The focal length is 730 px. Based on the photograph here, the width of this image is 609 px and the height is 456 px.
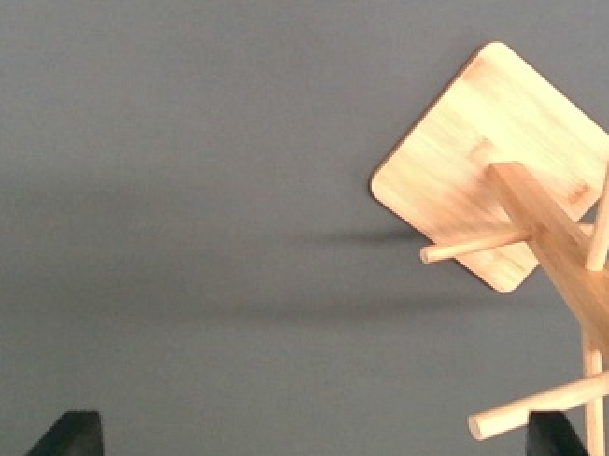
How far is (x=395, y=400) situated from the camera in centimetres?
67.0

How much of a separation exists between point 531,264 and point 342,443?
243mm

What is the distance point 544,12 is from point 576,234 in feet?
0.702

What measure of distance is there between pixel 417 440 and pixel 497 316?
143 mm

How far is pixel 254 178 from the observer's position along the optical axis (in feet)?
1.975

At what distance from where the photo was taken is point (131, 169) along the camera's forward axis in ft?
1.975

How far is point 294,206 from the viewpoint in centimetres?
61.0

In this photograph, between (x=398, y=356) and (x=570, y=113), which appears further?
(x=398, y=356)

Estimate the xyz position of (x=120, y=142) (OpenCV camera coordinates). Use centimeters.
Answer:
(-14.9, -7.0, 59.4)

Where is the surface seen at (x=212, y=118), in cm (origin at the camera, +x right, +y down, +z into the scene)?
(-7.4, -8.9, 58.6)

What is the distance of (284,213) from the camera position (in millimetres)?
612

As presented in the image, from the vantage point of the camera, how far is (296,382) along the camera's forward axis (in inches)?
26.23

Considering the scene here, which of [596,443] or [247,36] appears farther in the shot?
[247,36]

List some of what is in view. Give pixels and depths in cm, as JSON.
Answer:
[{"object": "wooden peg rack", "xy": [566, 271], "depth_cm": 39.9}]

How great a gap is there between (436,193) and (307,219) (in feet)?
0.361

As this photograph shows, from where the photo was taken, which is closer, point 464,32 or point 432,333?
point 464,32

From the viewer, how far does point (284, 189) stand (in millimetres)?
605

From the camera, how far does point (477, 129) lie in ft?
1.879
